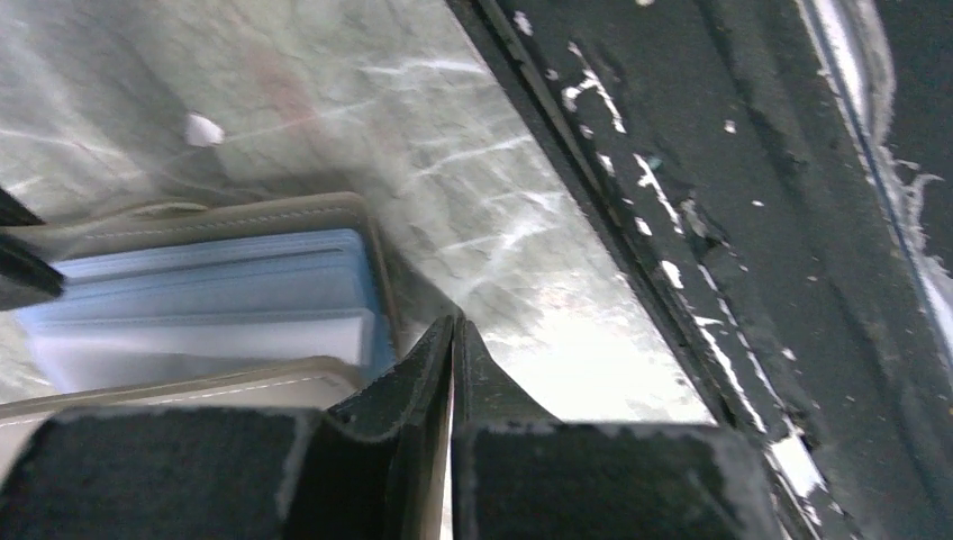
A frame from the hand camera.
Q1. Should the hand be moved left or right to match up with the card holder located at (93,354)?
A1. Left.

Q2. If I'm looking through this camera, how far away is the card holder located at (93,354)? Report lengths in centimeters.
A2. Approximately 13.0 cm.

